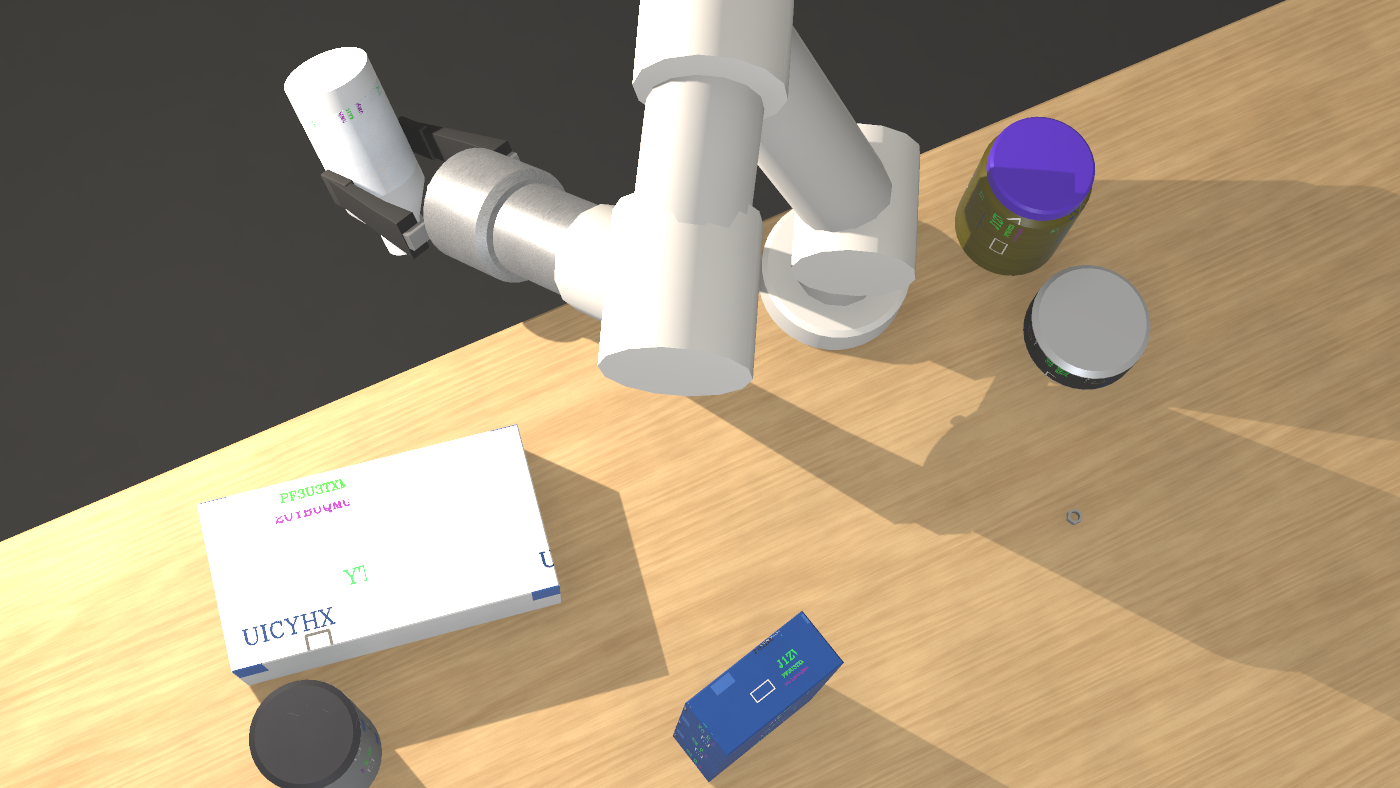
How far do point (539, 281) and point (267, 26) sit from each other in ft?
3.726

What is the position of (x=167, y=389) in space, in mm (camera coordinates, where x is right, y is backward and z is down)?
(-557, -1885, -5)

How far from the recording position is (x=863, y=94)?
2.032 meters

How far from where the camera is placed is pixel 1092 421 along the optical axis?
1284 millimetres

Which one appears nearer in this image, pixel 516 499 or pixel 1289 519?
pixel 516 499

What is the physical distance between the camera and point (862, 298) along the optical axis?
1.261 metres

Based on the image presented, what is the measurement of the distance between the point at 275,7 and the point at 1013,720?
4.081 feet

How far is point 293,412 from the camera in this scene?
74.23 inches

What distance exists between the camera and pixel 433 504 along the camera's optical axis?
1.177 meters

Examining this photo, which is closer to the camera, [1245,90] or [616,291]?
[616,291]

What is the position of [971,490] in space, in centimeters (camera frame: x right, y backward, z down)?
(19.0, -126.4, 6.8)

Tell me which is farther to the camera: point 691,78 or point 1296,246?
point 1296,246

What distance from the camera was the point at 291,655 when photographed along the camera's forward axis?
3.749ft

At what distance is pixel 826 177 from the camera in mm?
1067

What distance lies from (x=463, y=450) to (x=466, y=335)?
2.446 ft

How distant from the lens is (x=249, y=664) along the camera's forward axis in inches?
44.86

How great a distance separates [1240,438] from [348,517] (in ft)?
2.058
